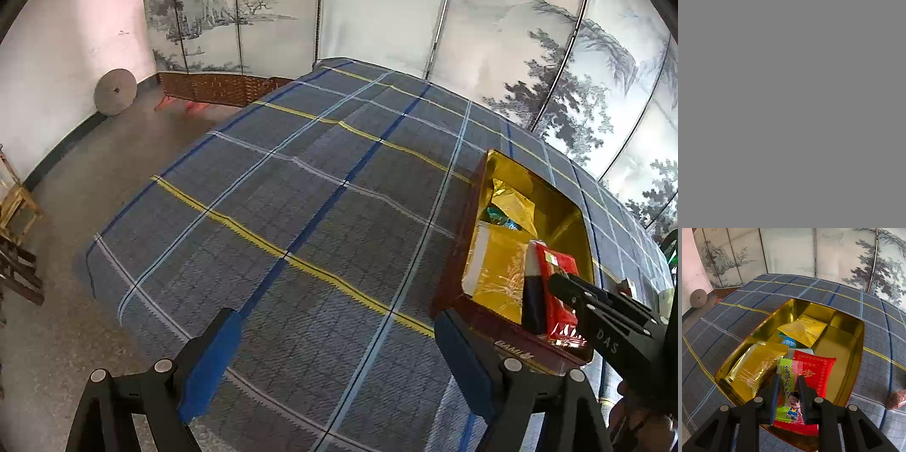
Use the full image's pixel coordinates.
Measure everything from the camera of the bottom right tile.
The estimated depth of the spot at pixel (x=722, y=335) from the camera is 25.8cm.
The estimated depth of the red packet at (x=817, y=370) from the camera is 13.4cm.
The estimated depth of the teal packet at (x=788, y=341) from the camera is 19.5cm.
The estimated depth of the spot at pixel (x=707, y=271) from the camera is 126.1cm.
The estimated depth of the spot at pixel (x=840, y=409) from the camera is 6.7cm.
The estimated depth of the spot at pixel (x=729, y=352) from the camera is 22.1cm.
